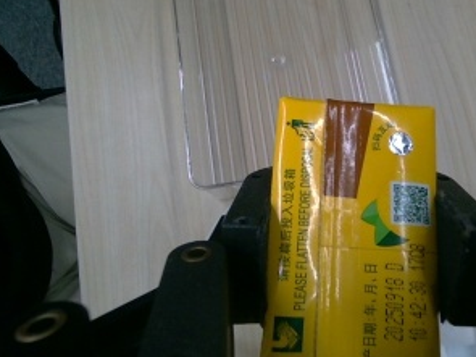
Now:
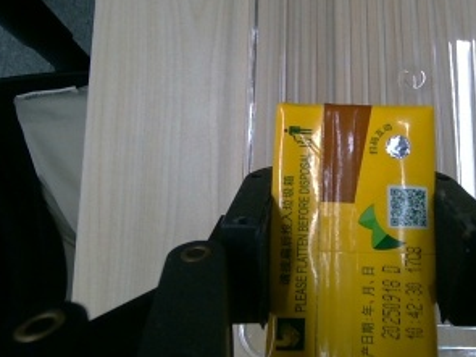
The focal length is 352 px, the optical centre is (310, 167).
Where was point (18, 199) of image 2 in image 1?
[6, 186]
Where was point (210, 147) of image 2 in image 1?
[158, 114]
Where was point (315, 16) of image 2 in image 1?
[216, 27]
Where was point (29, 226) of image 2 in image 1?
[18, 205]
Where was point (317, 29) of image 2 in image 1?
[218, 35]
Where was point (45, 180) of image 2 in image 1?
[25, 170]
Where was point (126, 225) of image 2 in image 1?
[108, 170]
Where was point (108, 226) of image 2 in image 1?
[96, 173]
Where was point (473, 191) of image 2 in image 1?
hidden
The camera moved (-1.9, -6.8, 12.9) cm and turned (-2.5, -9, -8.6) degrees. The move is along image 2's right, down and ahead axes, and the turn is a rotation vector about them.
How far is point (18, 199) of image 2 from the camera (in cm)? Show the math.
Same point in image 1: (6, 186)
Lens distortion: small
Without the rotation = (6, 186) rotated by (2.5, 9, 8.6) degrees = (93, 133)
Shift in x = 93 - 18 = 75 px
Pixels from centre = 93 - 310 = -217 px
Depth = (focal length · move right - pixels from centre · move ahead) / shift = (352 · (-1.9) - (-217) · 12.9) / 75 = (-668.8 - (-2799.3)) / 75 = 2130.5 / 75 = 28.4 cm
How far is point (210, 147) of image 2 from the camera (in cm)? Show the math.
Same point in image 1: (158, 114)
Lens distortion: small
Without the rotation = (158, 114) rotated by (2.5, 9, 8.6) degrees = (229, 84)
Shift in y = 84 - 147 = -63 px
Pixels from centre = 84 - 167 = -83 px
Depth = (focal length · move down - pixels from centre · move ahead) / shift = (352 · (-6.8) - (-83) · 12.9) / (-63) = (-2393.6 - (-1070.7)) / (-63) = -1322.9 / (-63) = 21.0 cm
